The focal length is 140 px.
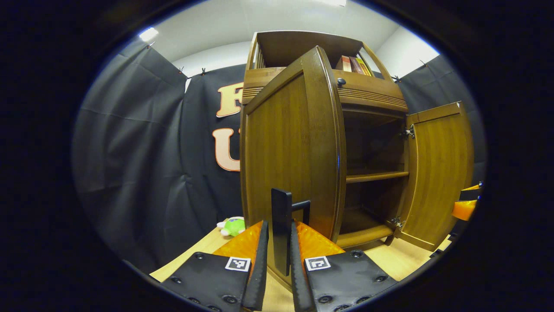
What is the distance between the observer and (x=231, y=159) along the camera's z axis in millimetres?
876

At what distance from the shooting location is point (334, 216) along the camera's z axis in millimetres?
113

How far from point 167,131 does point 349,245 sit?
1217 mm

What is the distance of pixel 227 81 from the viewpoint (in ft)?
2.95

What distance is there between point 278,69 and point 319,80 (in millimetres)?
314

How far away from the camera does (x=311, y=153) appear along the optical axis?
0.475 feet

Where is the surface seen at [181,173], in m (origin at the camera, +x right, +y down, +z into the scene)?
(-0.659, 0.118, 0.808)

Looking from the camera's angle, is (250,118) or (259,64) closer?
(250,118)

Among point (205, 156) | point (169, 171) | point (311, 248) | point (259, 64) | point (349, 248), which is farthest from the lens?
point (205, 156)

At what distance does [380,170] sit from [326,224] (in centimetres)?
58.3

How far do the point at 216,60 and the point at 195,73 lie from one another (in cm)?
26.3

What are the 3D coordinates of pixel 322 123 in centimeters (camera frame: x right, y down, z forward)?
(4.7, -4.0, 13.0)

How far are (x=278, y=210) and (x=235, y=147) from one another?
0.80m

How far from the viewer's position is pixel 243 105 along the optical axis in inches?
14.04

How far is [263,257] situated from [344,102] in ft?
1.34

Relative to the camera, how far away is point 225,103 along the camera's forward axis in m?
0.88

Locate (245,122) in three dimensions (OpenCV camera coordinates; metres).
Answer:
(-0.082, -0.108, 0.355)

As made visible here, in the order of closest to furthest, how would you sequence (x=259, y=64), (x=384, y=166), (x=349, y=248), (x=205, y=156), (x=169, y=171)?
(x=349, y=248)
(x=384, y=166)
(x=259, y=64)
(x=169, y=171)
(x=205, y=156)

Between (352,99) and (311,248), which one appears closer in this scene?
(311,248)

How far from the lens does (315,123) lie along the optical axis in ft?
0.46

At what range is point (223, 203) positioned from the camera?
962mm

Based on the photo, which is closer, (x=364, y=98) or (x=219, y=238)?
(x=364, y=98)

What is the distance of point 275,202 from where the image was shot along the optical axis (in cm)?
12.2
